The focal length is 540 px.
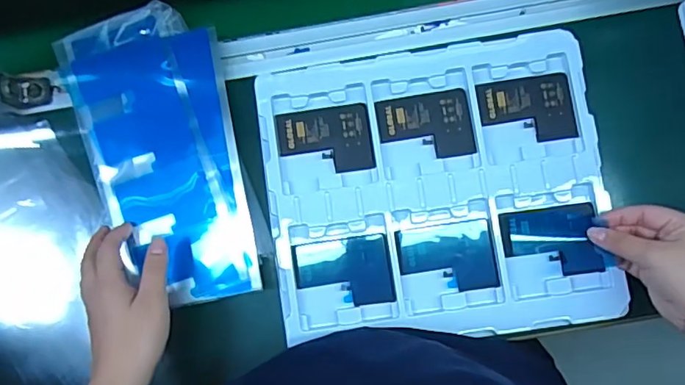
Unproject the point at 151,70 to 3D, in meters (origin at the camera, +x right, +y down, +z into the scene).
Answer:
(-0.181, -0.116, 0.508)

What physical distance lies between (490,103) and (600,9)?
0.154 m

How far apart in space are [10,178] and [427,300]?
432 millimetres

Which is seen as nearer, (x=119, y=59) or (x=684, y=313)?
(x=684, y=313)

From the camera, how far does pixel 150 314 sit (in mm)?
416

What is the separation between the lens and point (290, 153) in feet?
1.720

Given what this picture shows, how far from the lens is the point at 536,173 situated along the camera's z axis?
1.686ft

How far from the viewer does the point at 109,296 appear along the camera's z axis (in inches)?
16.59

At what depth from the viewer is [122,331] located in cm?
40.6

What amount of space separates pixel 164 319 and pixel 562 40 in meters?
0.445

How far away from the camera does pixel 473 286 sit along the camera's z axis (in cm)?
50.8

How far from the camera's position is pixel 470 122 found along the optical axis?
524mm

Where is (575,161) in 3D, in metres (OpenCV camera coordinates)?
(0.223, -0.030, 0.513)

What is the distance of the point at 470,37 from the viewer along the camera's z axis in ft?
1.737

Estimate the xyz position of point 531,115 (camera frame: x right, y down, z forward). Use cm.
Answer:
(18.5, -7.5, 52.3)

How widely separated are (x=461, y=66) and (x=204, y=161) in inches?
10.37

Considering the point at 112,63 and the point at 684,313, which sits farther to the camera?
the point at 112,63

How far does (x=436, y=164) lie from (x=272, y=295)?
203mm

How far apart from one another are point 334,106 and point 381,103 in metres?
0.047

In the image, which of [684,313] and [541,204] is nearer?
[684,313]

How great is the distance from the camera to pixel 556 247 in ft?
1.670
